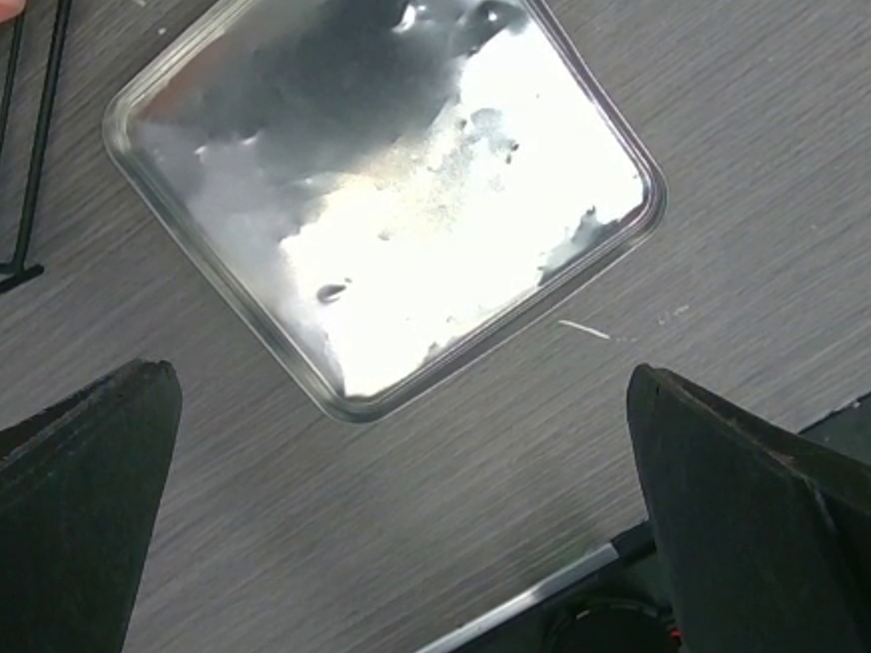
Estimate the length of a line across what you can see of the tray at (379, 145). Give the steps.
Actual size ≈ 18.8 cm
Edge pixels: (209, 277), (552, 20)
Size in the image = √((552 − 209)² + (277 − 20)²) = 429 px
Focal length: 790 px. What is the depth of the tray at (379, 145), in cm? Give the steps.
Distance = focal length × actual size ÷ size in the image = 790 × 18.8 ÷ 429 = 34.6 cm
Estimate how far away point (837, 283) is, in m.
0.344
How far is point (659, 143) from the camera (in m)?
0.332
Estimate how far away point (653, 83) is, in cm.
32.6
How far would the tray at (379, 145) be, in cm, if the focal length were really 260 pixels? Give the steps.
Distance = focal length × actual size ÷ size in the image = 260 × 18.8 ÷ 429 = 11.4 cm
